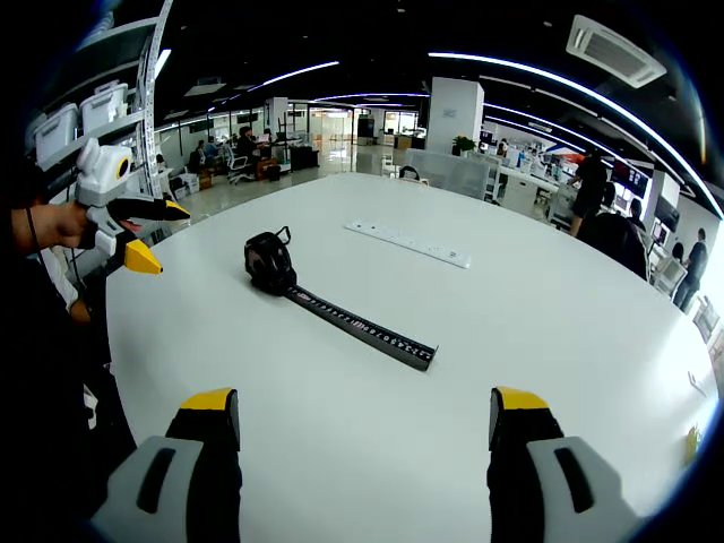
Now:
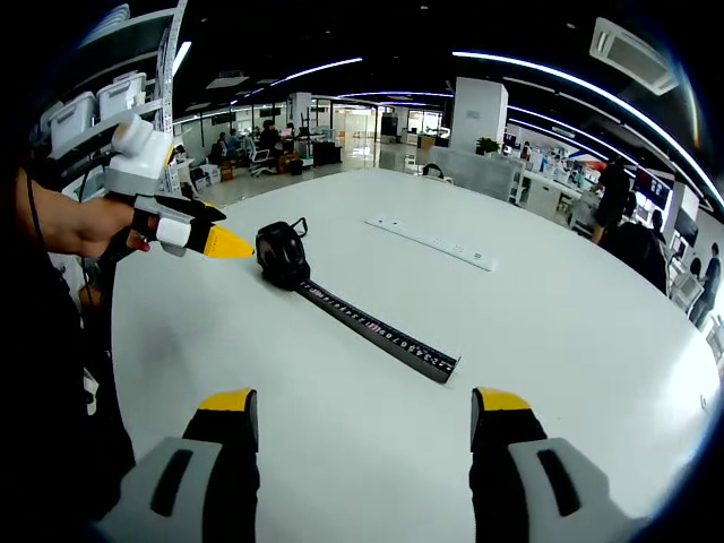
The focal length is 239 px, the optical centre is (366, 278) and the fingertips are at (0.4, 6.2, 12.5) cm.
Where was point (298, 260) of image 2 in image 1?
[285, 268]
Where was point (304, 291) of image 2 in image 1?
[292, 295]
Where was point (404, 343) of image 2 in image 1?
[386, 337]
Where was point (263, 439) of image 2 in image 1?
[245, 439]
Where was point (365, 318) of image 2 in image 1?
[350, 317]
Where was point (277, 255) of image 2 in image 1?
[266, 263]
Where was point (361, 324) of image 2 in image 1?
[346, 322]
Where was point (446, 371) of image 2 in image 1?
[426, 359]
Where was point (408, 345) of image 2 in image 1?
[391, 339]
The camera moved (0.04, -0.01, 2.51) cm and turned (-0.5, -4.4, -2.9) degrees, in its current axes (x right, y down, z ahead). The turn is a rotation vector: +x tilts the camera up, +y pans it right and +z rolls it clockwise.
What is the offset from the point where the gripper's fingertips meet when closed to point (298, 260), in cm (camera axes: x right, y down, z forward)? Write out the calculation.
Same point in image 1: (285, 268)
Lens distortion: small
With the camera's turn undone = (285, 268) rotated by (0.5, 4.4, 2.9) degrees = (306, 263)
Disparity in x = 306 - 298 = 8 px, too small to triangulate
Estimated depth ≈ 32.1 cm
Right of the camera ≈ -9.4 cm
Down from the camera ≈ -2.5 cm
From the fingertips = (right, down, depth) - fingertips = (-9.4, -2.5, 32.1) - (0.4, 6.2, 12.5) = (-9.8, -8.7, 19.6) cm
Is that point where the fingertips would close? no
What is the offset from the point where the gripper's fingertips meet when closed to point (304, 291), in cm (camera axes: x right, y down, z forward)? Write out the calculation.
Same point in image 1: (292, 295)
Lens distortion: small
With the camera's turn undone = (292, 295) rotated by (0.5, 4.4, 2.9) degrees = (311, 289)
Disparity in x = 311 - 304 = 7 px, too small to triangulate
Estimated depth ≈ 32.3 cm
Right of the camera = (x - centre x) × depth / focal length = (304 - 366) × 32.3 / 239 = -8.4 cm
Down from the camera = (y - centre y) × depth / focal length = (291 - 278) × 32.3 / 239 = 1.8 cm
From the fingertips = (right, down, depth) - fingertips = (-8.4, 1.8, 32.3) - (0.4, 6.2, 12.5) = (-8.8, -4.4, 19.8) cm
Is that point where the fingertips would close? no
